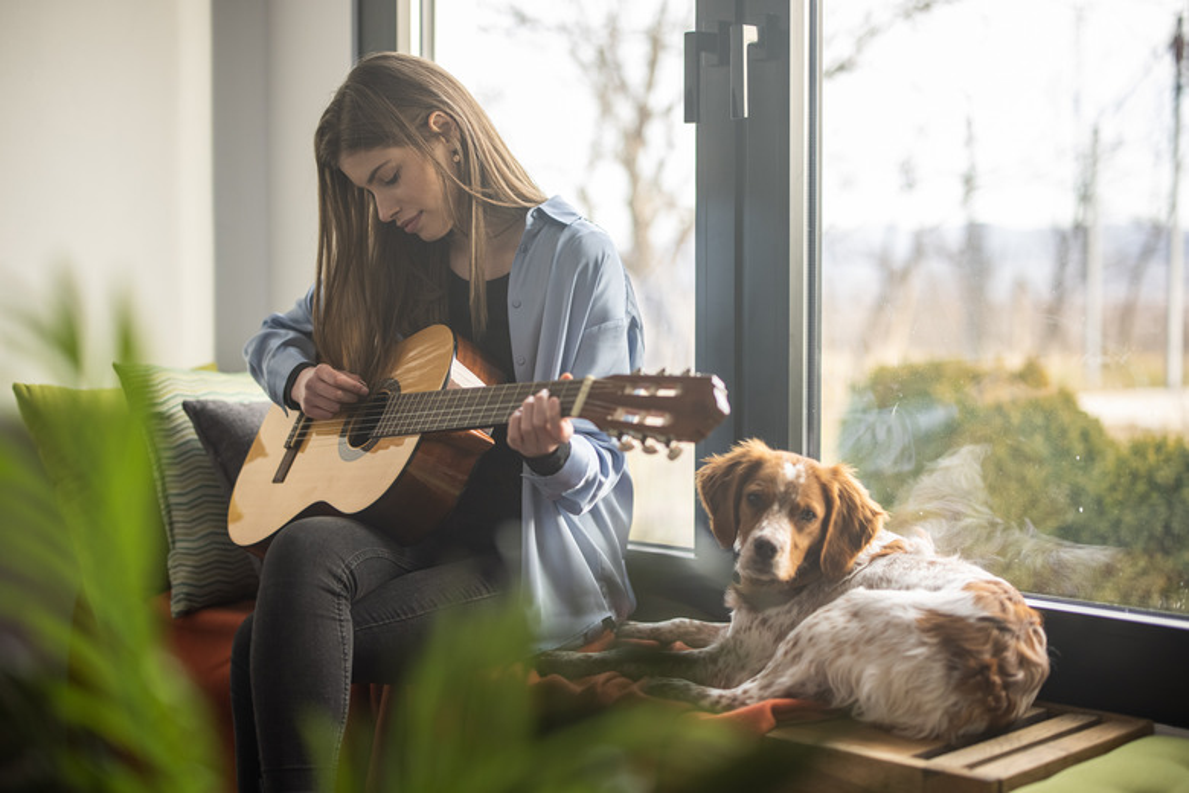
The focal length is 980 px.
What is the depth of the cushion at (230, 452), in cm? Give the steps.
Opposite edges: (229, 400), (229, 495)
Actual size ≈ 16.2 cm
Size in the image = 495 - 400 = 95 px
Depth = focal length · actual size / size in the image = 980 · 16.2 / 95 = 167.1 cm
